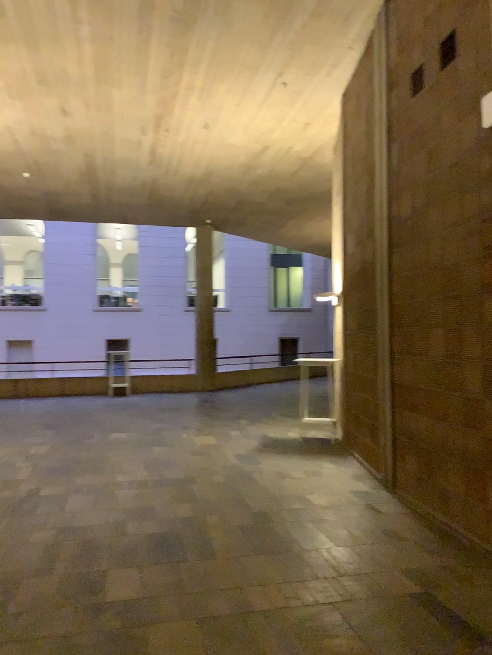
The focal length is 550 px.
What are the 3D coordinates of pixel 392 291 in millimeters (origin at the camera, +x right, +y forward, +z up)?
(1310, 4859, 256)

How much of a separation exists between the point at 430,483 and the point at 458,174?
2.41 m

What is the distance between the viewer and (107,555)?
3.66 meters

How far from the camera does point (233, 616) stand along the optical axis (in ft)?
9.42

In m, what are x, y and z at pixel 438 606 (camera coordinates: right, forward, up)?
(1.05, 2.97, -1.56)

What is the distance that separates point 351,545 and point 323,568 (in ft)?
1.48

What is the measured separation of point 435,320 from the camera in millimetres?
4297

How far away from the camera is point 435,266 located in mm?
4305

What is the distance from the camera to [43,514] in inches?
177

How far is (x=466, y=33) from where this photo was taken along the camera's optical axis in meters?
3.93

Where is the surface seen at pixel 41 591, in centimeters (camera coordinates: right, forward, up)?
(-119, 318, -158)

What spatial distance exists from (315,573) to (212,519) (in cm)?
120

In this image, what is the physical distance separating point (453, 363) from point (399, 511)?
1368 mm

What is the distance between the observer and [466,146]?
4020mm

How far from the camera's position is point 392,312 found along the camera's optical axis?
4.87m

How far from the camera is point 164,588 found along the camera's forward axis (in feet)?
10.5
